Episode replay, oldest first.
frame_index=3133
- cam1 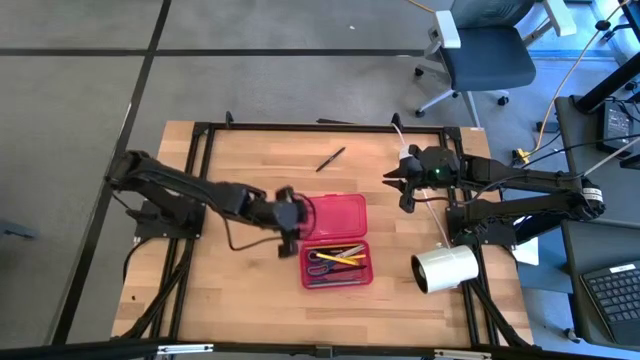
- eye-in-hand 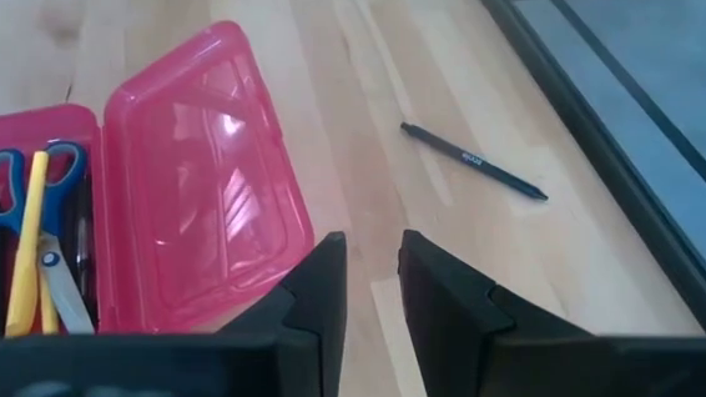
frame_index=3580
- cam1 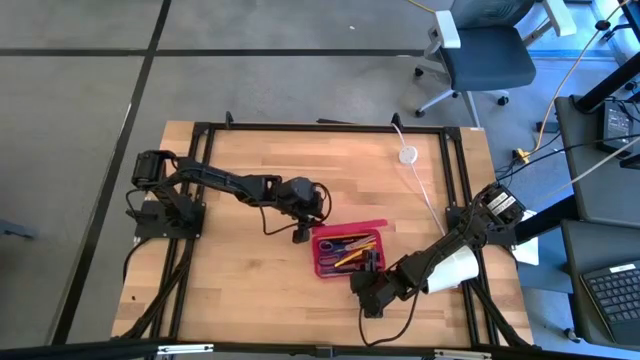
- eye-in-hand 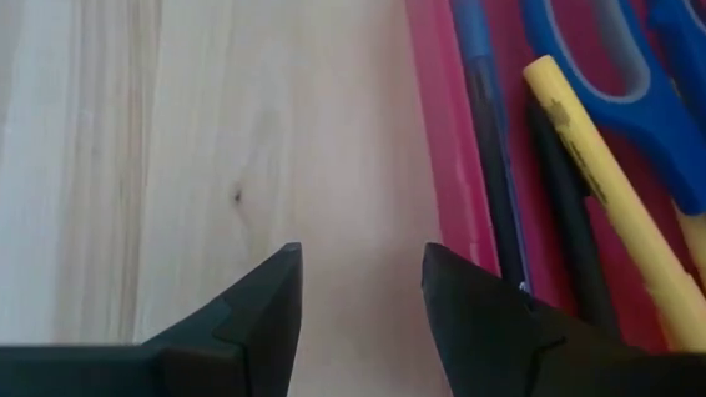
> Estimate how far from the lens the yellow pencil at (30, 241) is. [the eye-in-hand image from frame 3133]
About 28.0 centimetres.
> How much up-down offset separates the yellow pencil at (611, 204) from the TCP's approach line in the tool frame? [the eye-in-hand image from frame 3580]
Up: 1.4 centimetres.
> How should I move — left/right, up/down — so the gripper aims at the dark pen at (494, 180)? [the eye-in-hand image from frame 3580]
Right: 3.6 centimetres and up: 1.9 centimetres.
